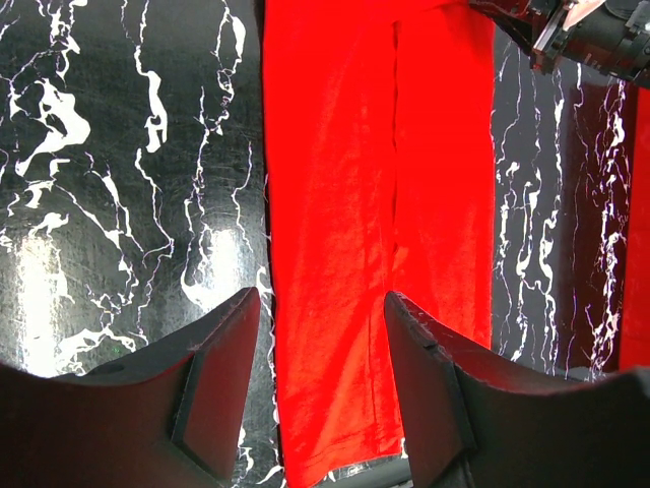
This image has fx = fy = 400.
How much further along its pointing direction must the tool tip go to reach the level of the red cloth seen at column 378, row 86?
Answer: 23.3 cm.
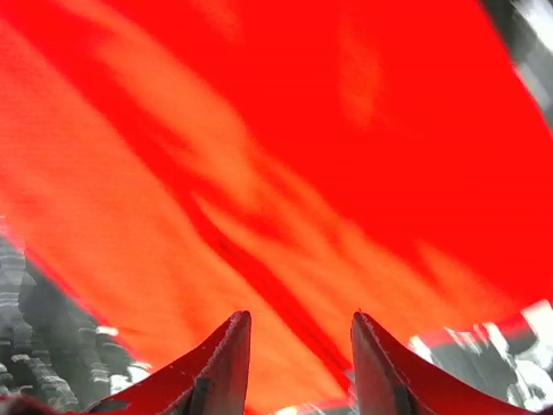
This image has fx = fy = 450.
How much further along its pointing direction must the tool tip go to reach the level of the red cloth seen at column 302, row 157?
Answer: 7.0 cm.
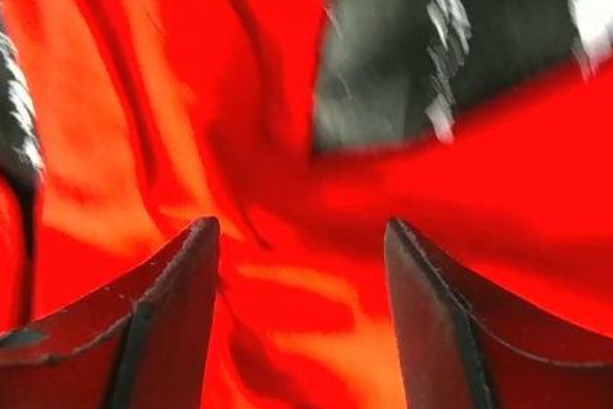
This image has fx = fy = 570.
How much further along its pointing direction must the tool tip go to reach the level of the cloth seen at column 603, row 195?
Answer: 1.3 cm.
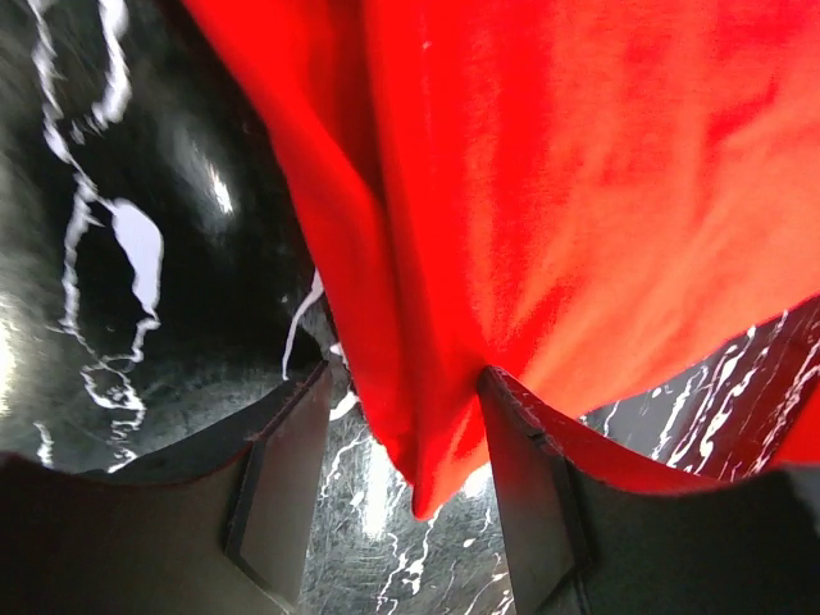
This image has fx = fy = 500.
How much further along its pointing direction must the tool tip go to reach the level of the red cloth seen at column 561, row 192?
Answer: 4.6 cm.
